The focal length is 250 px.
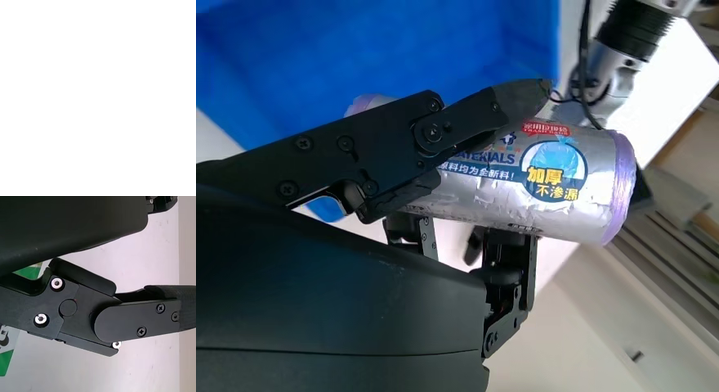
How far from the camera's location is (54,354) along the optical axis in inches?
6.86

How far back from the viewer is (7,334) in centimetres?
12.1

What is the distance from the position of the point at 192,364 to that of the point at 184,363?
0.54 inches

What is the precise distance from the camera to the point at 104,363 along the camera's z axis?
221mm

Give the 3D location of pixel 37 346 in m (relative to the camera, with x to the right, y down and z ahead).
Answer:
(-0.038, 0.033, 0.163)

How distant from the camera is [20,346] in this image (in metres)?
0.15

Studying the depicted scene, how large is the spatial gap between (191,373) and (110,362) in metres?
0.26

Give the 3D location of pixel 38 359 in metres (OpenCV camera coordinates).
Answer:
(-0.038, 0.042, 0.164)

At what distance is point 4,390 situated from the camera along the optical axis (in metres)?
0.15

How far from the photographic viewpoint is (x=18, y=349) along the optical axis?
15.3cm

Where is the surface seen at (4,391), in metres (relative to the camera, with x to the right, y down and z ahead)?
(-0.053, 0.055, 0.149)

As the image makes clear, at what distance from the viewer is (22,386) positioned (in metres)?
0.16

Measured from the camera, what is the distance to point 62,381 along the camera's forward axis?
0.602 ft

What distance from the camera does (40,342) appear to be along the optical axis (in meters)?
0.16
